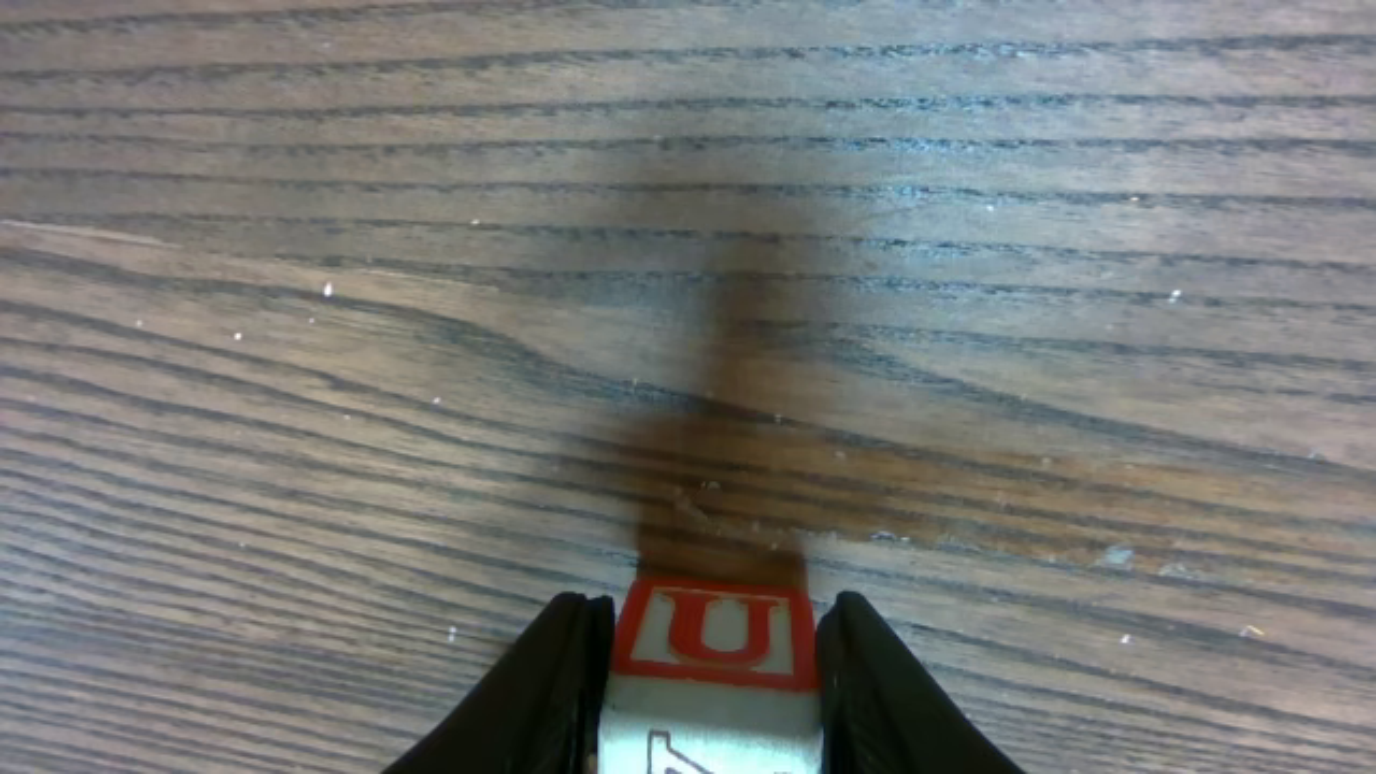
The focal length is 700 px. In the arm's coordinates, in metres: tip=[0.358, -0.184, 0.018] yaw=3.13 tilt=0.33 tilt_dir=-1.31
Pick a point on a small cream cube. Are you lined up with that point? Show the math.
Small cream cube: pixel (714, 631)
Going straight down, the gripper lands at: (683, 635)
Gap right in the image ≈ 0.005 m
Gap up in the image ≈ 0.000 m
Image right, in the arm's axes = (cos(yaw), sin(yaw)) = (cos(3.13), sin(3.13)) = (-1.000, 0.012)
Image up, in the arm's axes = (-sin(yaw), cos(yaw)) = (-0.012, -1.000)
Move = gap right × image right + gap up × image up = 0.005 × (-1.000, 0.012) + 0.000 × (-0.012, -1.000) = (-0.005, 0.000) m
Goal = tip + move = (0.358, -0.184) + (-0.005, 0.000) = (0.353, -0.184) m
Distance to move = √((-0.005)² + 0.000²) = 0.005 m
Lined up (within 0.02 m)? 0.005 < 0.02, so yes
